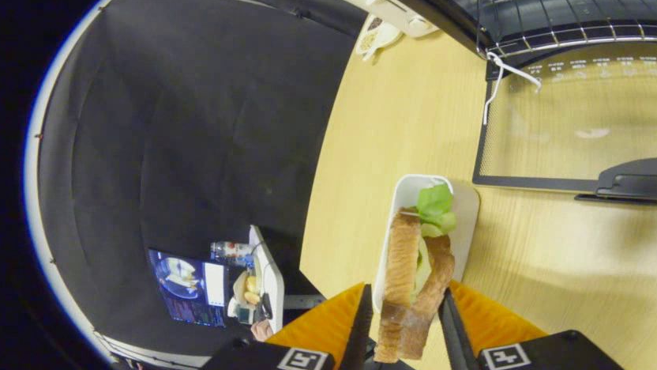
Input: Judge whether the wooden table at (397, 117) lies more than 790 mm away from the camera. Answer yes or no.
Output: No.
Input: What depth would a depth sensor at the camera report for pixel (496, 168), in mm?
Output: Depth: 179 mm.
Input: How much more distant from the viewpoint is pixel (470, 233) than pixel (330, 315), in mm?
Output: Pixel (470, 233) is farther by 79 mm.
